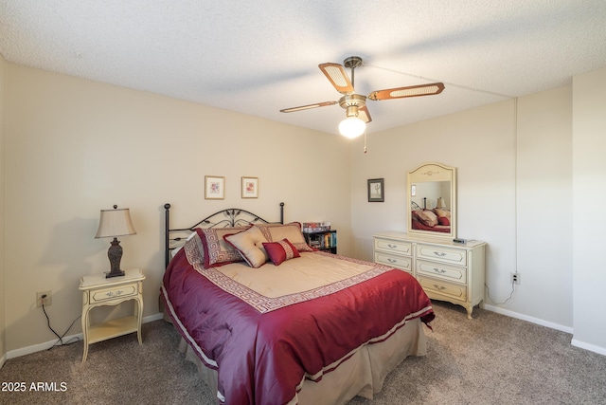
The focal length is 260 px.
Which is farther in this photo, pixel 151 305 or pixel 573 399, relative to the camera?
pixel 151 305

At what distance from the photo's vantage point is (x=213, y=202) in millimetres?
3273

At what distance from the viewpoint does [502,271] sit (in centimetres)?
311

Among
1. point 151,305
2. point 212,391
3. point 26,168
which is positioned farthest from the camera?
point 151,305

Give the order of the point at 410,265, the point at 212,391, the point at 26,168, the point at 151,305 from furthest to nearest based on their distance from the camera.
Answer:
1. the point at 410,265
2. the point at 151,305
3. the point at 26,168
4. the point at 212,391

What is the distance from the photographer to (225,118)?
3.36 metres

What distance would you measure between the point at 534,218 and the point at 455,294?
1194mm

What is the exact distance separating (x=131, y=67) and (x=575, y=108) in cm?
408

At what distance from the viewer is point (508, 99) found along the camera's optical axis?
9.96 ft

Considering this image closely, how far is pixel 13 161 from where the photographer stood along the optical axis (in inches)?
87.1

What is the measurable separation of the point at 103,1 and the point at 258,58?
1.02m

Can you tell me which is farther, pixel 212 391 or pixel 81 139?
pixel 81 139

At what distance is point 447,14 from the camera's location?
1659mm

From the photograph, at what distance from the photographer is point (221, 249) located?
2.66 meters

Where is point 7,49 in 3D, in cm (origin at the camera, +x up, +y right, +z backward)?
(119, -230, -203)

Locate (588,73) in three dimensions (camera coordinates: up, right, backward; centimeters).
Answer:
(117, 259, -237)

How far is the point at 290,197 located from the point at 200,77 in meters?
2.05

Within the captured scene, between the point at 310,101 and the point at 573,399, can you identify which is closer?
the point at 573,399

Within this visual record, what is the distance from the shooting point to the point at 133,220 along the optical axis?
9.04 feet

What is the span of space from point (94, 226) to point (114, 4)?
1.93 metres

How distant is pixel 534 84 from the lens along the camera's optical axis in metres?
2.67

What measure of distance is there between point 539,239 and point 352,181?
107 inches

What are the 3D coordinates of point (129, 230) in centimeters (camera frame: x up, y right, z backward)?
(-26, -159, -238)
